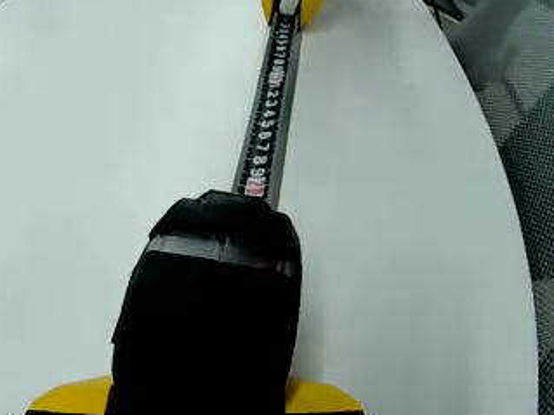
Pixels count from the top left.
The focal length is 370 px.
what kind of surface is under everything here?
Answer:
A smooth white tabletop with a curved edge.
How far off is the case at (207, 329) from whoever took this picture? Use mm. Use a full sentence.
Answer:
The camera depth at the case at (207, 329) is 78 millimeters.
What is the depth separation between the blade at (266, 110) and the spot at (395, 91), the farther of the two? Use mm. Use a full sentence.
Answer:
The difference in camera distance, the spot at (395, 91) minus the blade at (266, 110), is 52 millimeters.
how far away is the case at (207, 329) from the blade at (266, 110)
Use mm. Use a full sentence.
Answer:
The segment joining the blade at (266, 110) and the case at (207, 329) has a length of 182 millimeters.
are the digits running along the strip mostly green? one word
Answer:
White
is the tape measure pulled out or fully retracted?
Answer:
Pulled out
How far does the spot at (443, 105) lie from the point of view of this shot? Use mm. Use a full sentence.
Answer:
The distance from the camera to the spot at (443, 105) is 290 millimeters.
